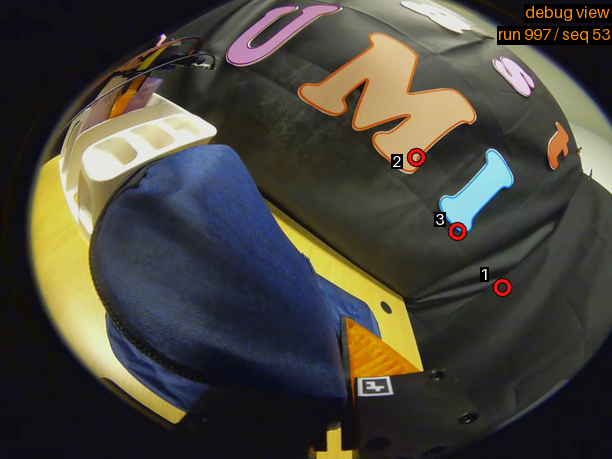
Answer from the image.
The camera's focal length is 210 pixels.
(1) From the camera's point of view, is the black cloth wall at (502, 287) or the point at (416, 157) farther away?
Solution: the black cloth wall at (502, 287)
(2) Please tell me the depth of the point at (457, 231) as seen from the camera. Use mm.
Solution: 485 millimetres
